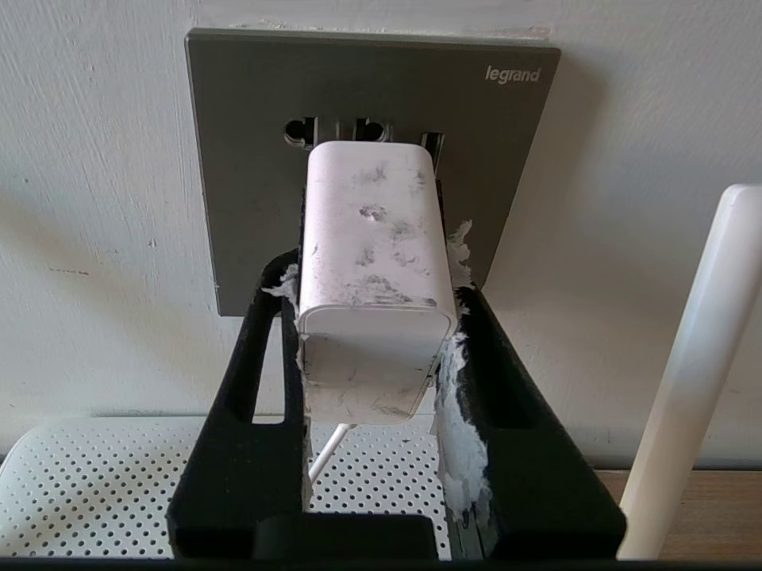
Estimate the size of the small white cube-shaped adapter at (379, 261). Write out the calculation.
Actual span ≈ 6.6 cm
Edges: (374, 423), (384, 143)
Span in pixels = √((384 − 374)² + (423 − 143)²) = 280 px
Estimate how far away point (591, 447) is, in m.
0.237
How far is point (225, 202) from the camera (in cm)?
14.6
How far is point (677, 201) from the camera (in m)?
0.154
